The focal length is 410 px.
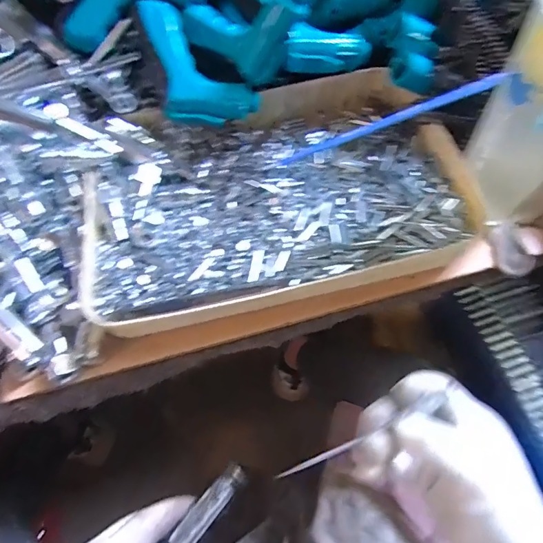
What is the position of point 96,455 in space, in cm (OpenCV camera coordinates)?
(-35.3, 37.1, 82.9)

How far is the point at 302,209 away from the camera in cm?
35.6

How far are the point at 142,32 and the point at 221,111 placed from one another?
0.327 ft

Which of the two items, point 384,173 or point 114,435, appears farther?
point 114,435

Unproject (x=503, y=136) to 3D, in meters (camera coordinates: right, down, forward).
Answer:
(0.167, -0.097, 0.296)

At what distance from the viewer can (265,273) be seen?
0.320 meters

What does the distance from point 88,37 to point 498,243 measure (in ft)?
1.378

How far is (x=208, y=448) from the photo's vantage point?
95.0 centimetres

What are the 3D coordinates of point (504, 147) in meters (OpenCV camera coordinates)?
(0.171, -0.091, 0.302)

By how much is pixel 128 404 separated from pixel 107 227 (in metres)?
0.632

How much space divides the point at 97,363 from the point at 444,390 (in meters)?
0.263

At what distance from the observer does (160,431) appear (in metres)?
0.912

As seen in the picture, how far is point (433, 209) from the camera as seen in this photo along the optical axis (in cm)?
34.5

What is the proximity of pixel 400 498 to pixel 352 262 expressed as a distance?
9.01 inches

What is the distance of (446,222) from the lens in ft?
1.111

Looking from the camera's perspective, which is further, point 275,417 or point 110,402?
point 275,417

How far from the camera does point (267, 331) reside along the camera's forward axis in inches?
13.59

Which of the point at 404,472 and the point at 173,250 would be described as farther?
the point at 173,250

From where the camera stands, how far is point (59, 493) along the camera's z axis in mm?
772

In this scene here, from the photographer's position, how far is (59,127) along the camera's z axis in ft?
1.170

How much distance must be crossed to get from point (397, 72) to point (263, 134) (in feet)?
0.442

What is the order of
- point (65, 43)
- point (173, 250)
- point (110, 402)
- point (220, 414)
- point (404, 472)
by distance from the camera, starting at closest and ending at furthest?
point (404, 472)
point (173, 250)
point (65, 43)
point (110, 402)
point (220, 414)

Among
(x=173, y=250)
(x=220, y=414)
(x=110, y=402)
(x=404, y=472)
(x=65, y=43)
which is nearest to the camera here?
(x=404, y=472)
